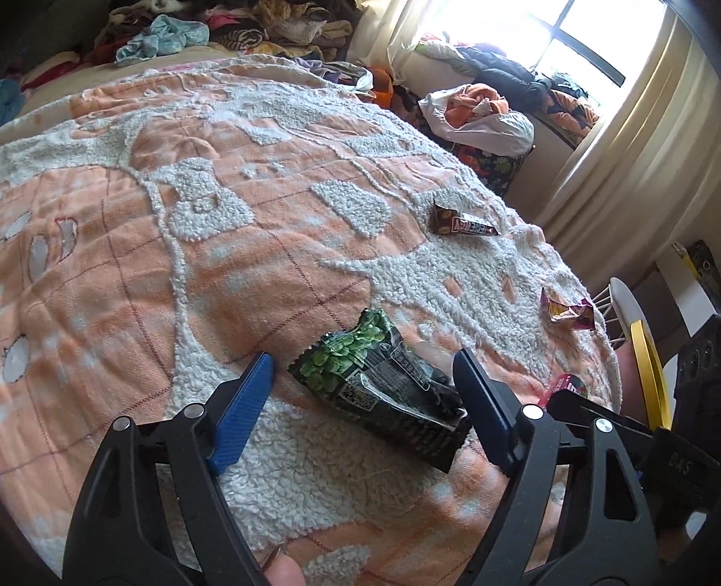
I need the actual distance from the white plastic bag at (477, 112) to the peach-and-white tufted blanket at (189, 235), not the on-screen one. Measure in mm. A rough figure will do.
1099mm
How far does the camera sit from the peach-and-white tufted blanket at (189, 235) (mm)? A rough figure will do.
126mm
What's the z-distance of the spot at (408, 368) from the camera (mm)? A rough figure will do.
108mm
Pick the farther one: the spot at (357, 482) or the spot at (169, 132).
the spot at (169, 132)
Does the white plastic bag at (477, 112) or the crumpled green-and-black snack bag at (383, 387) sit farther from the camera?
the white plastic bag
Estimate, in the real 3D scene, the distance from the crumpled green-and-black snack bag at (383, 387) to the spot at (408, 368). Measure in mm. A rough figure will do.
15mm
